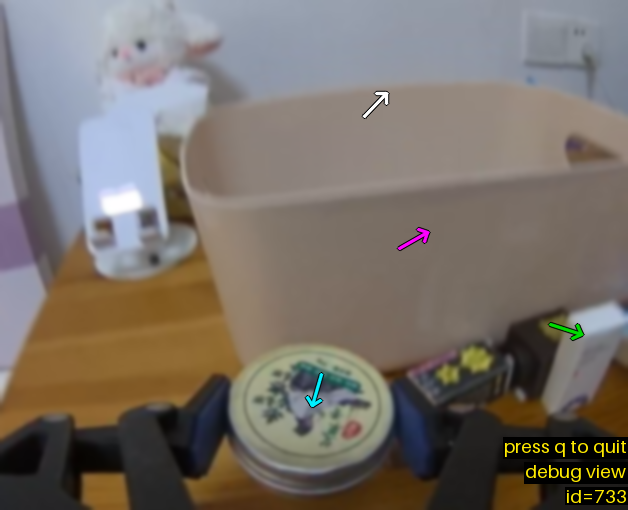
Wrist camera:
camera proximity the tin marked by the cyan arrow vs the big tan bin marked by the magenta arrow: The tin.
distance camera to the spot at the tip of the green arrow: 0.194 meters.
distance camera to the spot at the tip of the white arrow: 0.378 meters.
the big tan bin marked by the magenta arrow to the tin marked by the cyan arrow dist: 0.102 meters.
